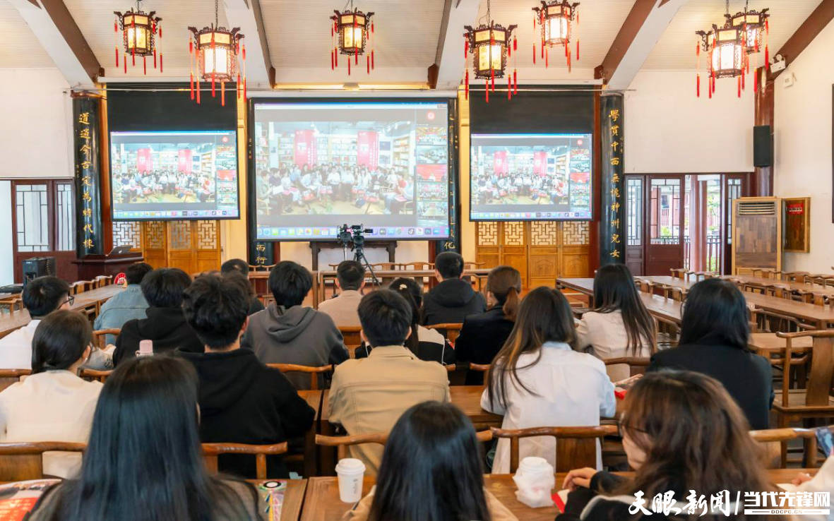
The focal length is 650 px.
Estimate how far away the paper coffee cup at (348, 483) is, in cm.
155.0
